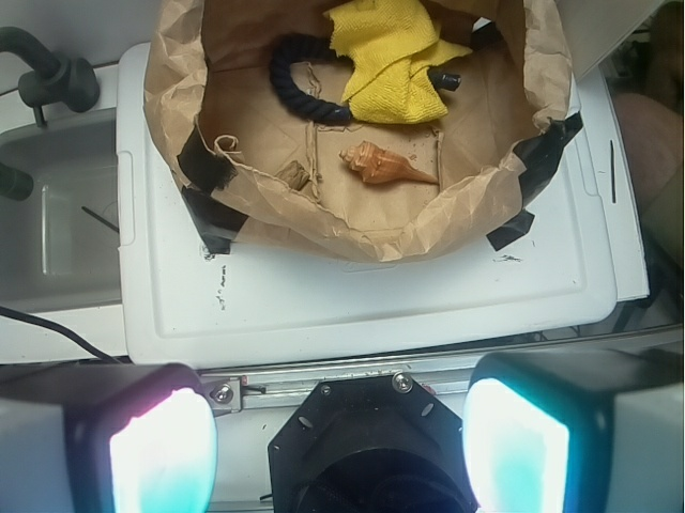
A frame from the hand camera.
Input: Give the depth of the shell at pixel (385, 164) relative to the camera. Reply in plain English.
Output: The shell at pixel (385, 164) appears at a camera distance of 26.4cm.
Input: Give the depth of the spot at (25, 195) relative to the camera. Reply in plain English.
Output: The spot at (25, 195) appears at a camera distance of 25.4cm.
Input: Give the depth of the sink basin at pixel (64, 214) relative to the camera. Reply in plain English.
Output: The sink basin at pixel (64, 214) appears at a camera distance of 37.2cm.
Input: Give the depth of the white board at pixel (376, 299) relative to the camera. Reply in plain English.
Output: The white board at pixel (376, 299) appears at a camera distance of 27.9cm.
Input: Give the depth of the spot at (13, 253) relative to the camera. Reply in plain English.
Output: The spot at (13, 253) appears at a camera distance of 34.5cm.
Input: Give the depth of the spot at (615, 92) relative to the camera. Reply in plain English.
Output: The spot at (615, 92) appears at a camera distance of 29.6cm.
